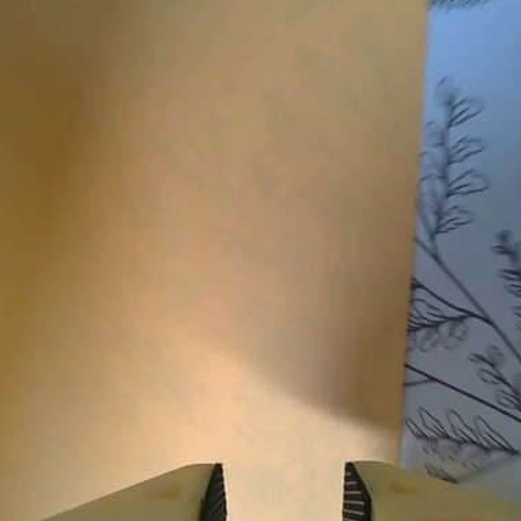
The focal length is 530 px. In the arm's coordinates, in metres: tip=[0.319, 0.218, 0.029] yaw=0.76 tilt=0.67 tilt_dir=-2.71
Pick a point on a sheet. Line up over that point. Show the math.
Sheet: at (139, 230)
Spot straight below the gripper: (335, 444)
Offset right in the picture ≈ -0.053 m
Offset up in the picture ≈ 0.039 m
Picture right, in the arm's axes = (cos(yaw), sin(yaw)) = (cos(0.76), sin(0.76)) = (0.725, 0.689)
Picture up, in the arm's axes = (-sin(yaw), cos(yaw)) = (-0.689, 0.725)
Move = offset right · picture right + offset up · picture up = -0.053 · (0.725, 0.689) + 0.039 · (-0.689, 0.725) = (-0.065, -0.008) m
Target = tip + move = (0.319, 0.218) + (-0.065, -0.008) = (0.254, 0.210) m
Distance to move = √((-0.065)² + (-0.008)²) = 0.065 m
Lined up already (within 0.02 m)? 0.065 ≥ 0.02, so no
